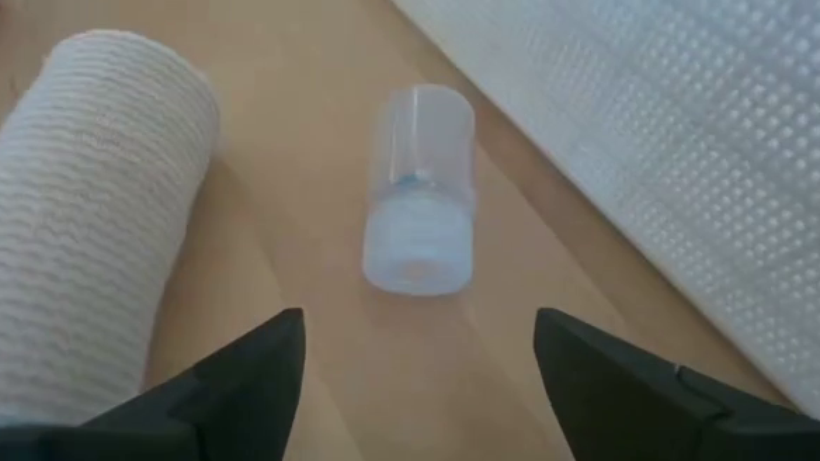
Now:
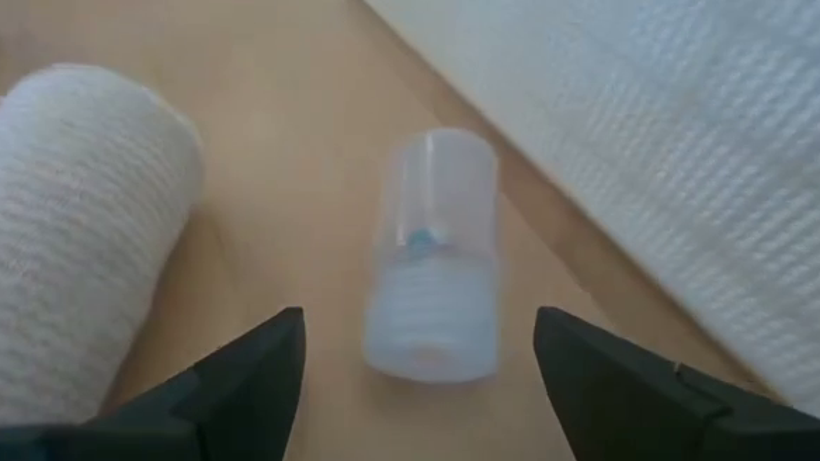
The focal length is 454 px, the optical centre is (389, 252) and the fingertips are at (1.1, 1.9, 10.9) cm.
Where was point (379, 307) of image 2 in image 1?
[376, 234]
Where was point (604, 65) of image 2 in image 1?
[564, 27]
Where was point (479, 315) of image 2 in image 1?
[457, 240]
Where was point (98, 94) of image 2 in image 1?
[133, 54]
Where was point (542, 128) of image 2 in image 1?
[512, 83]
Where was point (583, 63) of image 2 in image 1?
[548, 26]
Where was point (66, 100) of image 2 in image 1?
[106, 59]
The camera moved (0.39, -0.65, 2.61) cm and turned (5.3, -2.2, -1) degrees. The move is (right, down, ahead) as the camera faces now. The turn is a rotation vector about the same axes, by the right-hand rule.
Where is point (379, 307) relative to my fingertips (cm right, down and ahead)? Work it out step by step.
In image 1: (376, 234)
Lens distortion: small
Without the rotation = (376, 234) rotated by (-5.3, 2.2, 1) degrees = (393, 276)
Parallax in y = 276 - 307 = -31 px
Pixels from centre = 276 - 252 = 24 px
Depth = (focal length × move down - pixels from centre × move ahead) / parallax = (454 × (-0.65) - 24 × 2.61) / (-31) = (-295.1 - 62.64) / (-31) = -357.74 / (-31) = 11.5 cm
Right of the camera = (x - centre x) × depth / focal length = (379 - 389) × 11.5 / 454 = -0.3 cm
Down from the camera = (y - centre y) × depth / focal length = (307 - 252) × 11.5 / 454 = 1.4 cm
From the fingertips = (right, down, depth) - fingertips = (-0.3, 1.4, 11.5) - (1.1, 1.9, 10.9) = (-1.4, -0.5, 0.6) cm
Would closing now pinch that exact spot? maybe
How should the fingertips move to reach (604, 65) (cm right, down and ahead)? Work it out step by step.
In image 1: (564, 27)
Lens distortion: small
Without the rotation = (564, 27) rotated by (-5.3, 2.2, 1) degrees = (580, 77)
Parallax in x = 580 - 604 = -24 px
Pixels from centre = 580 - 389 = 191 px
Depth = (focal length × move right - pixels from centre × move ahead) / parallax = (454 × 0.39 - 191 × 2.61) / (-24) = (177.06 - 498.51) / (-24) = -321.45 / (-24) = 13.4 cm
Right of the camera = (x - centre x) × depth / focal length = (604 - 389) × 13.4 / 454 = 6.3 cm
Down from the camera = (y - centre y) × depth / focal length = (65 - 252) × 13.4 / 454 = -5.5 cm
From the fingertips = (right, down, depth) - fingertips = (6.3, -5.5, 13.4) - (1.1, 1.9, 10.9) = (5.2, -7.4, 2.5) cm
Would closing now pinch that exact spot? no
